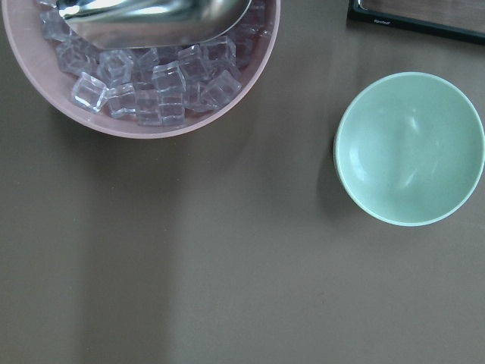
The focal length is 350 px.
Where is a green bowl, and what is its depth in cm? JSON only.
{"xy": [410, 155], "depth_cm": 35.6}
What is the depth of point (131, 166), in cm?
35.0
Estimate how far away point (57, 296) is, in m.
0.349
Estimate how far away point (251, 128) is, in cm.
35.6
